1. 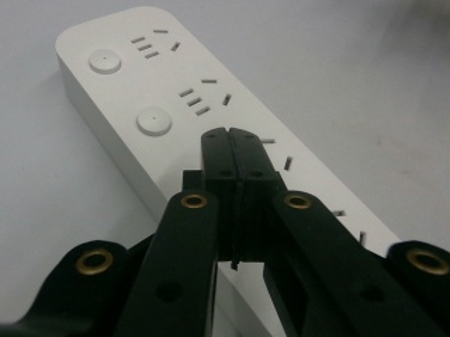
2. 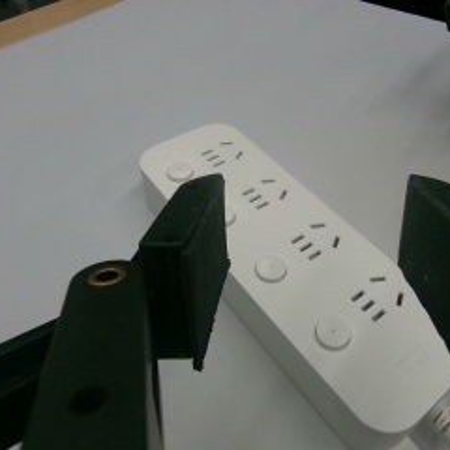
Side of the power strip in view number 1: left.
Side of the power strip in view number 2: right.
